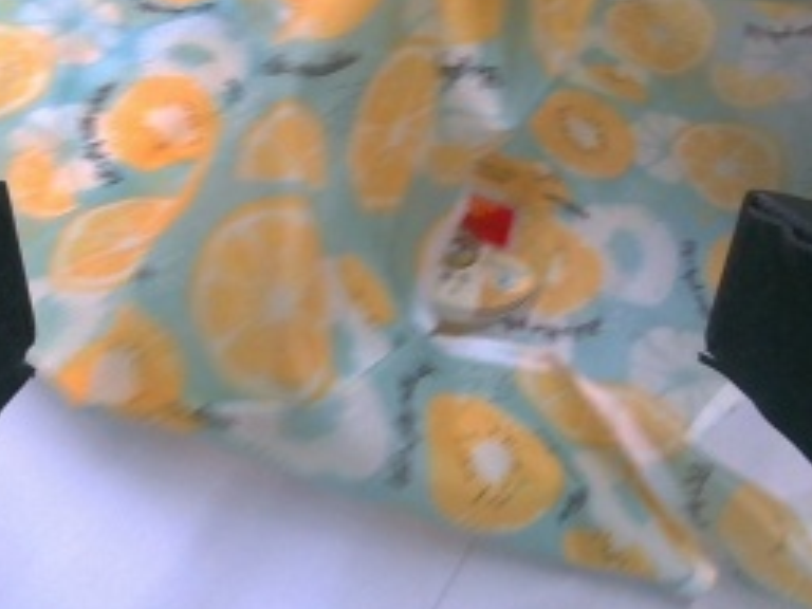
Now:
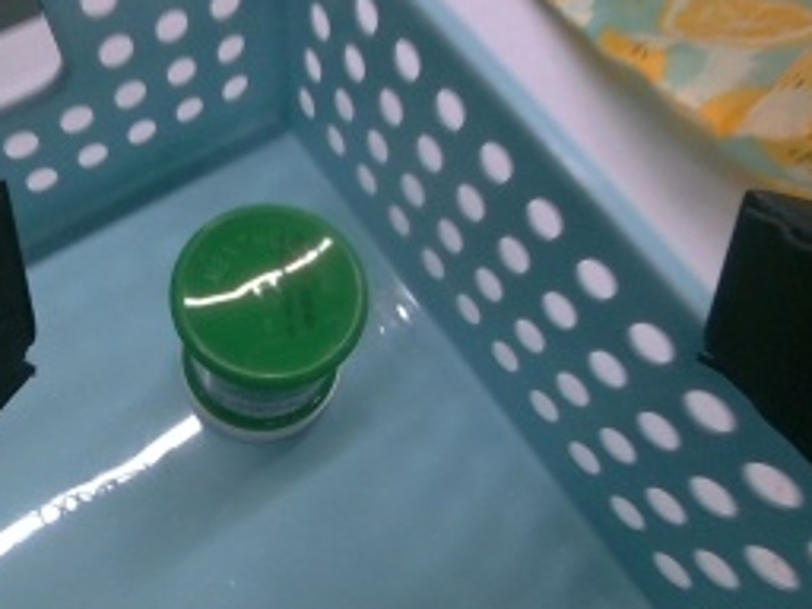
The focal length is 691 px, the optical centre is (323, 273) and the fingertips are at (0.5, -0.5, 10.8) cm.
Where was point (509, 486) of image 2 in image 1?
out of view
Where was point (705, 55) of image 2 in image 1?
[69, 307]
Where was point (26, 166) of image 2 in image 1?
out of view
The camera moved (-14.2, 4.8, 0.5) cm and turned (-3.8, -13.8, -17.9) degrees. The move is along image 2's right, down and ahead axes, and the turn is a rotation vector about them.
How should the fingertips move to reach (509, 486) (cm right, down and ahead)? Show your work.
Match in image 1: out of view, so can't triangulate
Estimated depth ≈ 17.9 cm
Right of the camera = (x − centre x) × depth / focal length = (509 − 323) × 17.9 / 691 = 4.8 cm
Down from the camera = (y − centre y) × depth / focal length = (486 − 273) × 17.9 / 691 = 5.5 cm
From the fingertips = (right, down, depth) − fingertips = (4.8, 5.5, 17.9) − (0.5, -0.5, 10.8) = (4.3, 6.0, 7.1) cm
Is that point where the fingertips would close? no
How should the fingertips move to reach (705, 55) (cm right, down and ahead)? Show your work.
Match in image 1: (69, 307)
Lens distortion: small
Corrected for the turn = (69, 307) rotated by (3.8, 13.8, 17.9) degrees = (252, 211)
Disparity in x = 252 − 705 = -453 px
Pixels from centre = 252 − 323 = -71 px
Depth = (focal length × move right − pixels from centre × move ahead) / disparity = (691 × (-14.2) − (-71) × 0.5) / (-453) = (-9812.2 − (-35.5)) / (-453) = -9776.7 / (-453) = 21.6 cm
Right of the camera ≈ 12.1 cm
Down from the camera ≈ -6.9 cm
From the fingertips = (right, down, depth) − fingertips = (12.1, -6.9, 21.6) − (0.5, -0.5, 10.8) = (11.6, -6.4, 10.8) cm
Is that point where the fingertips would close? no
